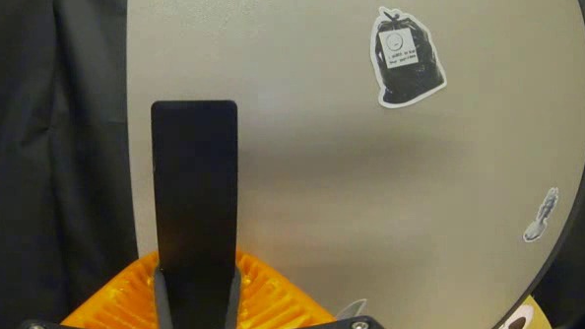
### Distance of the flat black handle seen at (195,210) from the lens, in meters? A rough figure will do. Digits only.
0.12

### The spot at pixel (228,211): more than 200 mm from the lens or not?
No

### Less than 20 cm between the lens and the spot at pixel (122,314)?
Yes

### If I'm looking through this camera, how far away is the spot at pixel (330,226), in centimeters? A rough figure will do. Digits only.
18

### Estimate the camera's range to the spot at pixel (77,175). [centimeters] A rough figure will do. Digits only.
48

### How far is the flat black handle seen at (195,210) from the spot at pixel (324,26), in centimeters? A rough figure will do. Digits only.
12

